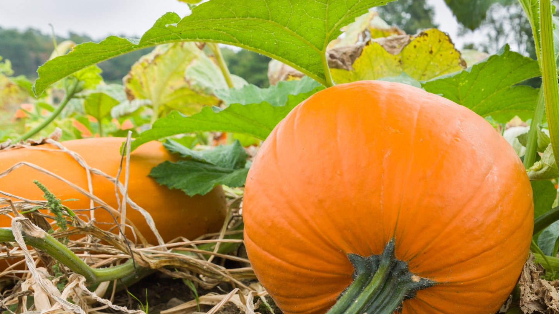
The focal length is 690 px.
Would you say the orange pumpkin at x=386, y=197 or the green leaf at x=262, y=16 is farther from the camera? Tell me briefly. The green leaf, by depth.
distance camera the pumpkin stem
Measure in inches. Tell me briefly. 22.4 inches from the camera.
